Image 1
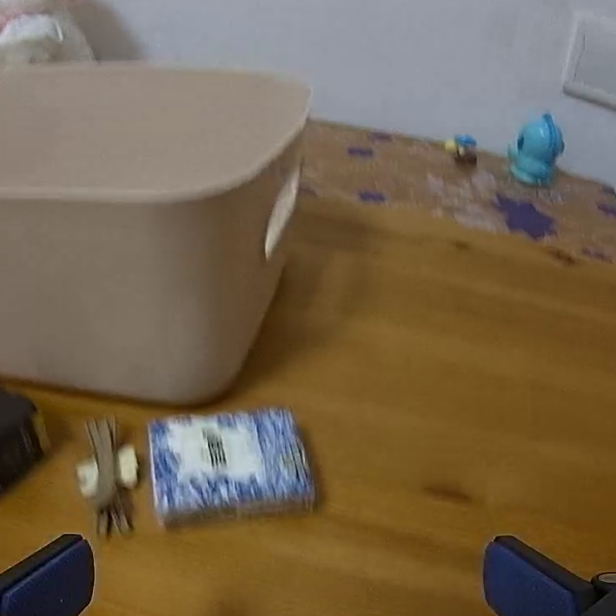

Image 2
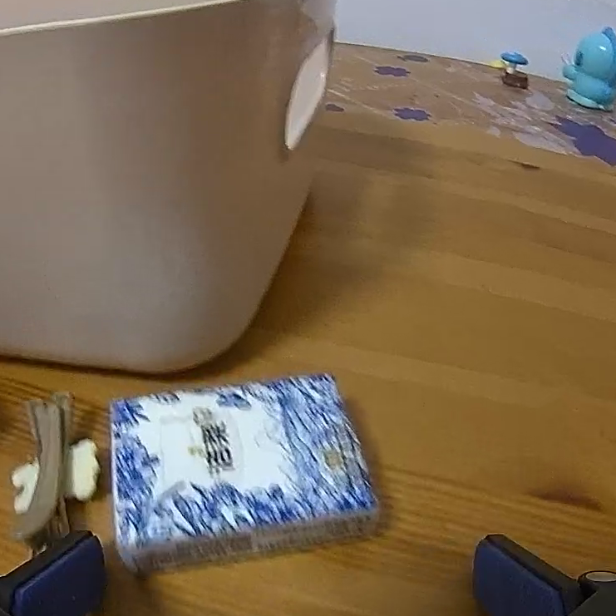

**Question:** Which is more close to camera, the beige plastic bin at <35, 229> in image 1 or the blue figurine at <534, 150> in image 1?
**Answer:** The beige plastic bin

